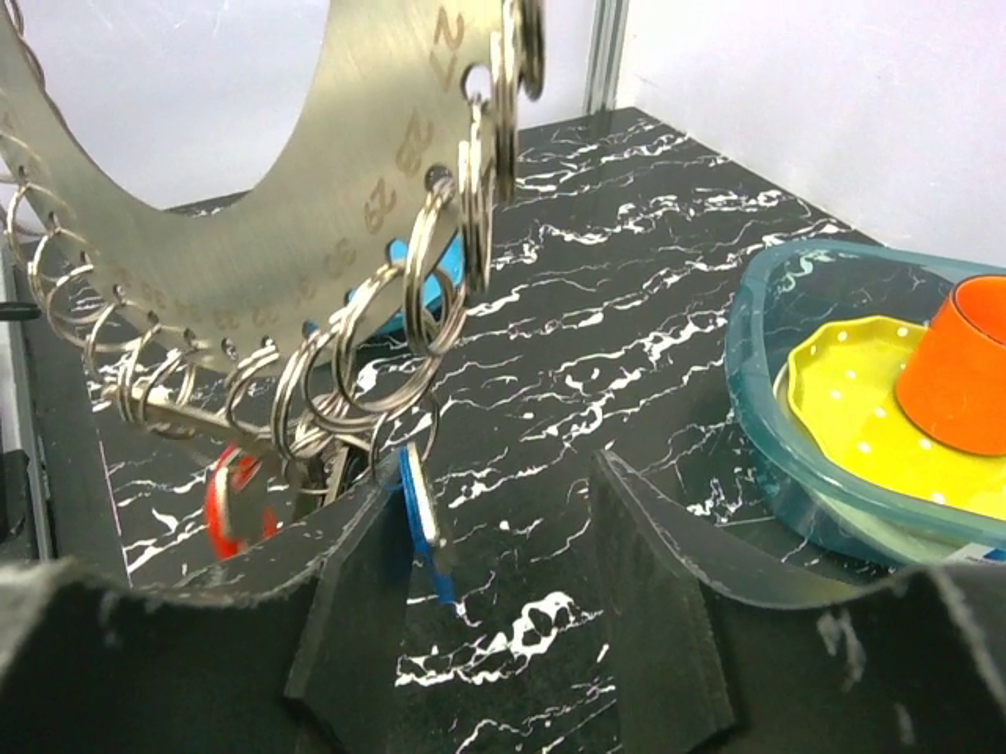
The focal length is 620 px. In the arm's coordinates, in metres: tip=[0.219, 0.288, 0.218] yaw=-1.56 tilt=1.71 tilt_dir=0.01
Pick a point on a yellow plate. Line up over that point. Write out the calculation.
Yellow plate: at (846, 368)
Spot straight below the gripper: (488, 747)
Error right in the picture ≈ 0.257 m
Error up in the picture ≈ 0.242 m
Picture right, in the arm's axes = (cos(yaw), sin(yaw)) = (cos(-1.56), sin(-1.56)) = (0.011, -1.000)
Picture up, in the arm's axes = (-sin(yaw), cos(yaw)) = (1.000, 0.011)
Move = error right × picture right + error up × picture up = 0.257 × (0.011, -1.000) + 0.242 × (1.000, 0.011) = (0.245, -0.254) m
Target = tip + move = (0.219, 0.288) + (0.245, -0.254) = (0.464, 0.034) m
Length of the move = √(0.245² + (-0.254)²) = 0.353 m
Lined up before the move (within 0.02 m)? 0.353 ≥ 0.02, so no
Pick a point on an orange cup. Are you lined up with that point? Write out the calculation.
Orange cup: at (951, 384)
Spot straight below the gripper: (488, 747)
Error right in the picture ≈ 0.281 m
Error up in the picture ≈ 0.180 m
Picture right, in the arm's axes = (cos(yaw), sin(yaw)) = (cos(-1.56), sin(-1.56)) = (0.011, -1.000)
Picture up, in the arm's axes = (-sin(yaw), cos(yaw)) = (1.000, 0.011)
Move = error right × picture right + error up × picture up = 0.281 × (0.011, -1.000) + 0.180 × (1.000, 0.011) = (0.183, -0.279) m
Target = tip + move = (0.219, 0.288) + (0.183, -0.279) = (0.402, 0.009) m
Length of the move = √(0.183² + (-0.279)²) = 0.334 m
Lined up (within 0.02 m)? 0.334 ≥ 0.02, so no
